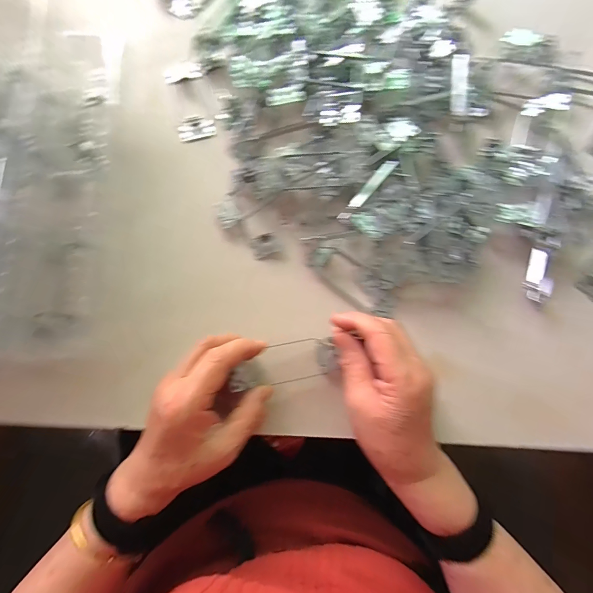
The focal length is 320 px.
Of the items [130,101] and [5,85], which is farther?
[130,101]

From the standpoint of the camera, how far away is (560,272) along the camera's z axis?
0.33 metres

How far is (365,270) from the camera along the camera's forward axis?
33.2 centimetres

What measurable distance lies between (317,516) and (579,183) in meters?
0.45

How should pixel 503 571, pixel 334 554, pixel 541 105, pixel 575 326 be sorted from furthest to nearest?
pixel 541 105, pixel 575 326, pixel 334 554, pixel 503 571

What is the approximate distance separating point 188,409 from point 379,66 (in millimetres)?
378

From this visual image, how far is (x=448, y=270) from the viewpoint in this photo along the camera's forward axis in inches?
12.52

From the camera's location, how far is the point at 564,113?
1.160 feet

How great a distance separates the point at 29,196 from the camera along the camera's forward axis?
11.46 inches

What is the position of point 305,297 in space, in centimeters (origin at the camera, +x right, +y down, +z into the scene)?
(0.9, 0.1, 34.3)

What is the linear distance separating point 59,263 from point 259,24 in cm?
34.2

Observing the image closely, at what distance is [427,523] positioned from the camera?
249 mm

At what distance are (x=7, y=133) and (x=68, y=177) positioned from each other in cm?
5.4

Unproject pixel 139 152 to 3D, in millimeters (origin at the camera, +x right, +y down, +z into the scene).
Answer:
(-169, -155, 343)

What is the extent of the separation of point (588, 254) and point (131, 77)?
53.0cm

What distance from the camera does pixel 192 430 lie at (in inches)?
9.61

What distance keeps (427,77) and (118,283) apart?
16.00 inches

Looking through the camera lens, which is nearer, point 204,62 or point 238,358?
point 238,358

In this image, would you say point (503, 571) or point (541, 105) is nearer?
point (503, 571)

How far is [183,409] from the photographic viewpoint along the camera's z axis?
0.782ft

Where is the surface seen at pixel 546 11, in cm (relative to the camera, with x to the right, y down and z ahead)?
(34.7, -39.6, 44.4)

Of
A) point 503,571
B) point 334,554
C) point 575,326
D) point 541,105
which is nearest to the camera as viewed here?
point 503,571

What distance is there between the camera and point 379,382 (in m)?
0.26
